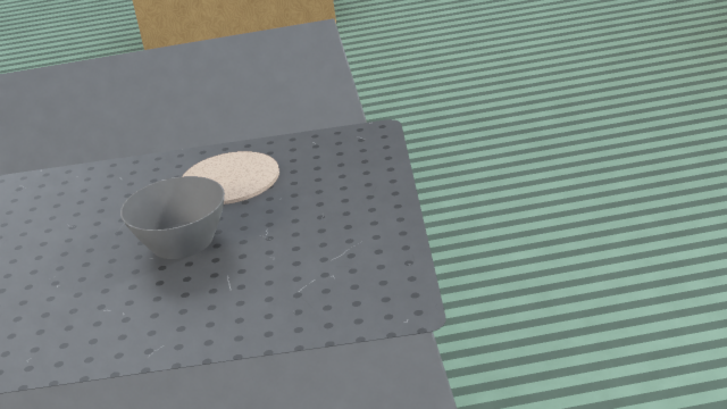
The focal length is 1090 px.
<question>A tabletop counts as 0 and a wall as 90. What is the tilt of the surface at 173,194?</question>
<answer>67°</answer>
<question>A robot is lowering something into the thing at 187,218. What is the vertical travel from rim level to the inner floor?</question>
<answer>4 cm</answer>
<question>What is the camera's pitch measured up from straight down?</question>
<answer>60°</answer>
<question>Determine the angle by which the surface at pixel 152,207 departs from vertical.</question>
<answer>24°</answer>
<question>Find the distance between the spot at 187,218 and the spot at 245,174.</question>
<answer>9 cm</answer>
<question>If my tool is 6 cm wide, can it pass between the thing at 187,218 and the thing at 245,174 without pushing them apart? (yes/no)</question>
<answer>no</answer>
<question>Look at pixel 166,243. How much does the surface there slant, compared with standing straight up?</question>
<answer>24°</answer>
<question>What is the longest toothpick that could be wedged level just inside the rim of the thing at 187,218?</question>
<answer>9 cm</answer>
